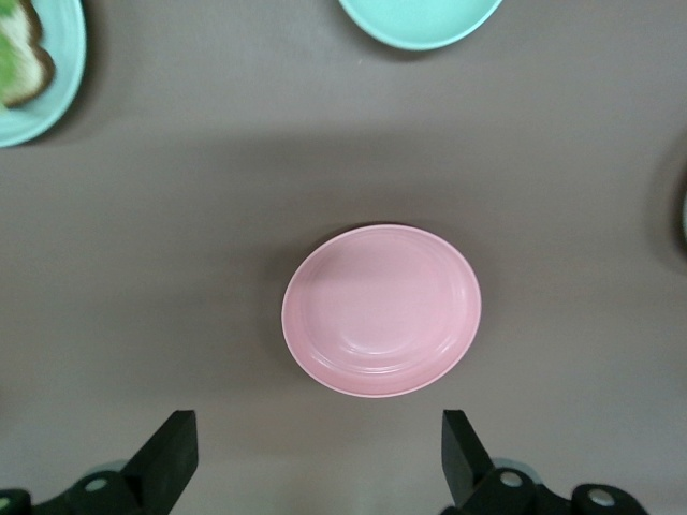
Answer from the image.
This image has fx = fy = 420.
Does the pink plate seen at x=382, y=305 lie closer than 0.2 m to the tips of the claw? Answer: No.
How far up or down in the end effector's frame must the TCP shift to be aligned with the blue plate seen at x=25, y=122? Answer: Up by 0.159 m.
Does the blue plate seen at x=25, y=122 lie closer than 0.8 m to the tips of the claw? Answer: Yes.
